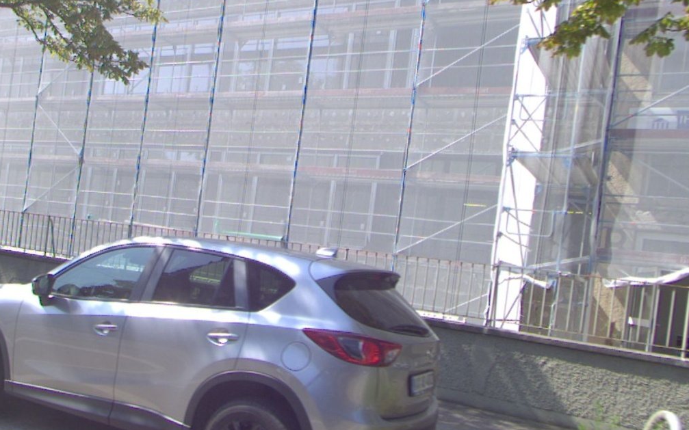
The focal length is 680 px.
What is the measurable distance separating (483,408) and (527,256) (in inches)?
303

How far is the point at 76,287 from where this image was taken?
4871 mm

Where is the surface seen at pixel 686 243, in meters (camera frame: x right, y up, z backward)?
(6.01, -0.53, -12.96)

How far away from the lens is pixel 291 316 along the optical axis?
4244 millimetres

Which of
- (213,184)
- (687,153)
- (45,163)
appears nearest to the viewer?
(687,153)

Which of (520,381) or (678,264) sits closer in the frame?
(520,381)

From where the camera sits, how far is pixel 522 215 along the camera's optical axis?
41.4 feet

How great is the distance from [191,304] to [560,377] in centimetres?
503

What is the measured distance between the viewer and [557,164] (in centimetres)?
1275

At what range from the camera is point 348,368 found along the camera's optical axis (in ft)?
13.3

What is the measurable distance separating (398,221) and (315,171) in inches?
108

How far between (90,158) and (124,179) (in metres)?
1.70

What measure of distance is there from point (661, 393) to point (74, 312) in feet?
20.1

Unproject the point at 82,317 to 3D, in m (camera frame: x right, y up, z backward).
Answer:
(-1.94, -0.73, -4.77)

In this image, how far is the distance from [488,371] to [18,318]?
5.50 meters

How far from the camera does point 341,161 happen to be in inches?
699

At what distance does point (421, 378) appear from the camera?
14.8ft

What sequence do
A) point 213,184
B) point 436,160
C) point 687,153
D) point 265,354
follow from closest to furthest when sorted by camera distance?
point 265,354, point 687,153, point 436,160, point 213,184

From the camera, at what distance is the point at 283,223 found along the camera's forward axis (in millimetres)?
20114

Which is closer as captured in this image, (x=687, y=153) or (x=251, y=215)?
(x=687, y=153)

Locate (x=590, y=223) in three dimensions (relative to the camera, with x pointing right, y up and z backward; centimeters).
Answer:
(417, -17, -1233)

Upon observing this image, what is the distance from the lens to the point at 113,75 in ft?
26.2
